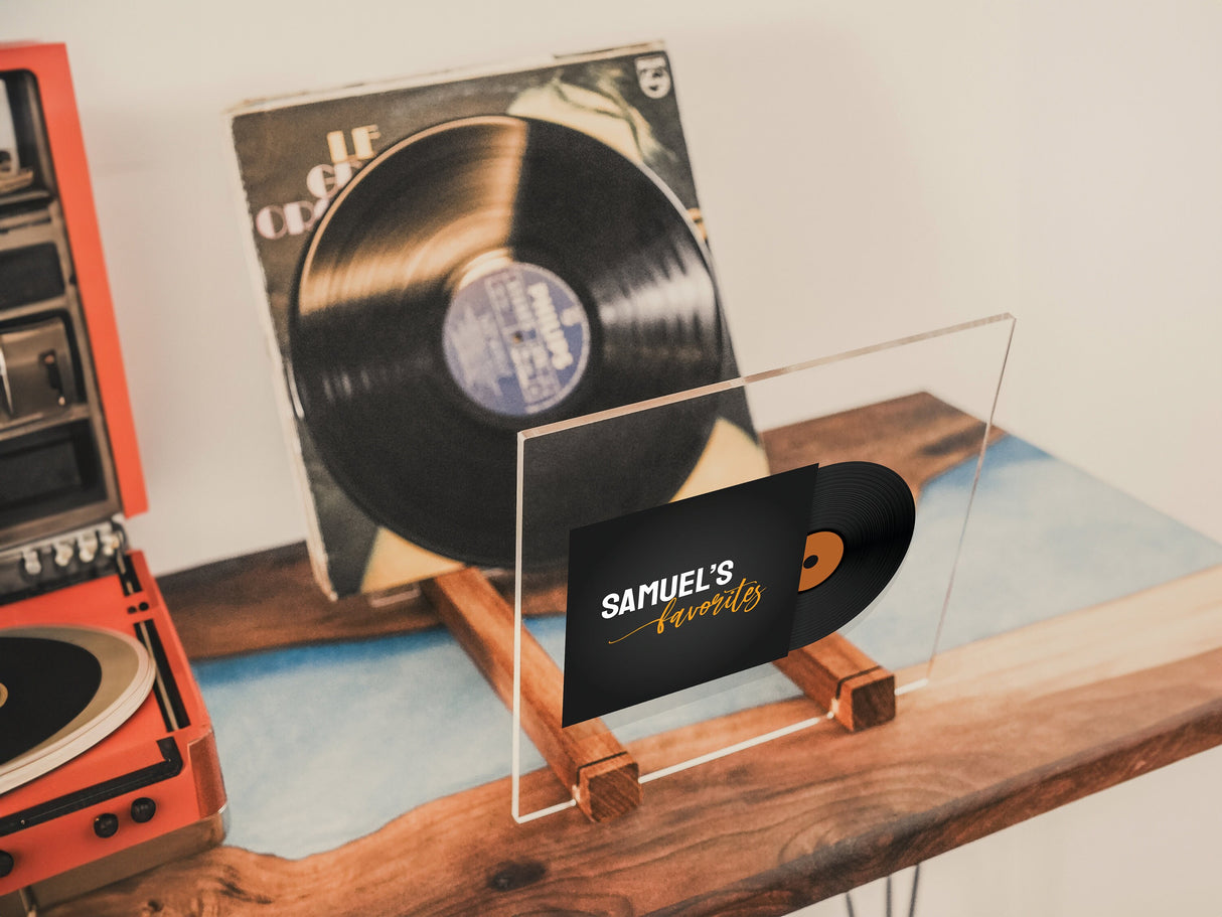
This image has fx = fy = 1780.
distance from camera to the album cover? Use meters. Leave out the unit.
1.155
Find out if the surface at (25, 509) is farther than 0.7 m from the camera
Yes.
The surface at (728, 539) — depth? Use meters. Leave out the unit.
0.989
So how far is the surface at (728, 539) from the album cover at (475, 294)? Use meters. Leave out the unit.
0.271
